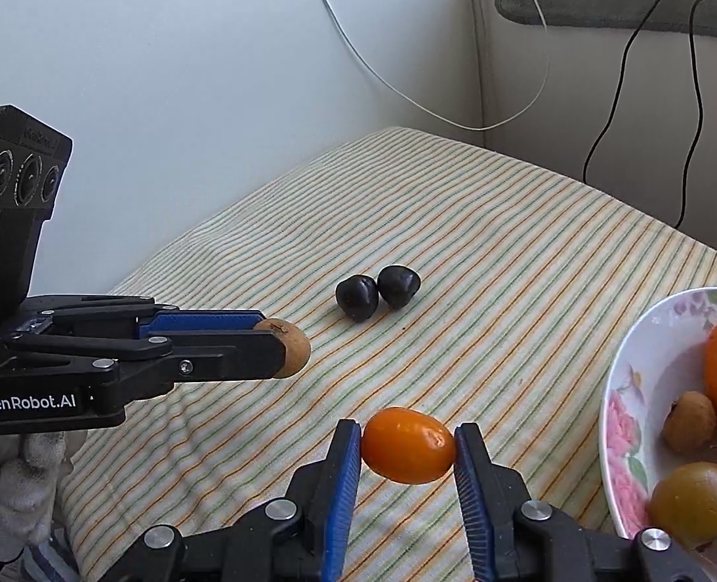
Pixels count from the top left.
Estimate the distance from the camera to the bowl at x=629, y=390. I need it in metres. Leave out the unit.
0.134
When you look at this picture and think about how far things are from the camera, which would you say is nearer, the small orange fruit at x=409, y=445 or the spot at x=588, y=474?
small orange fruit at x=409, y=445
Compare the spot at x=626, y=232 with the spot at x=111, y=194: which one is closer to the camera?
spot at x=626, y=232
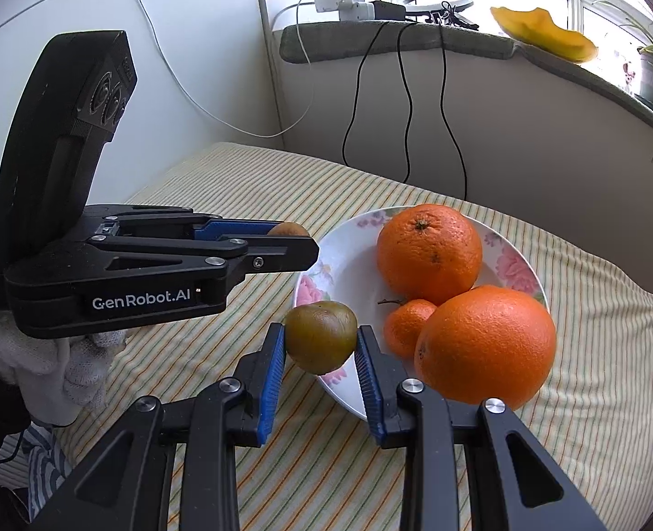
Estimate the distance from the camera to the spot at x=112, y=168. I need it in metres. Leave out the unit.
0.325
When you look at this picture and think about how far things are from the camera, which would you say is nearer, the green fruit at x=321, y=342 or the spot at x=248, y=346?
green fruit at x=321, y=342
Compare the spot at x=166, y=273 with the spot at x=222, y=374: which one is closer to the camera?
spot at x=166, y=273
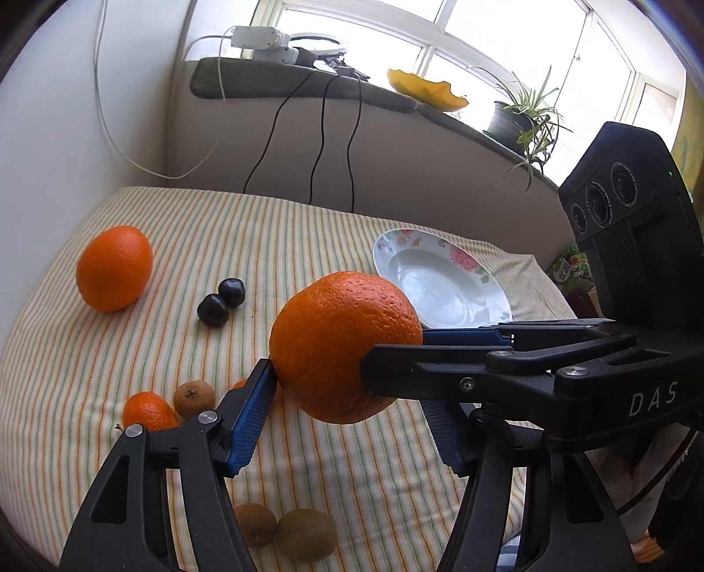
Estimate the distance from the camera to the spot at x=486, y=369. I need it in metres. Leave out the unit.
0.065
When you look at this picture and think about how far things are from the camera, which would you say is nearer, the flowered white plate at x=462, y=303 or the plant at x=526, y=110?
flowered white plate
Compare the brown fruit at x=193, y=398 with the large orange at x=346, y=346: which one is closer to the camera?
large orange
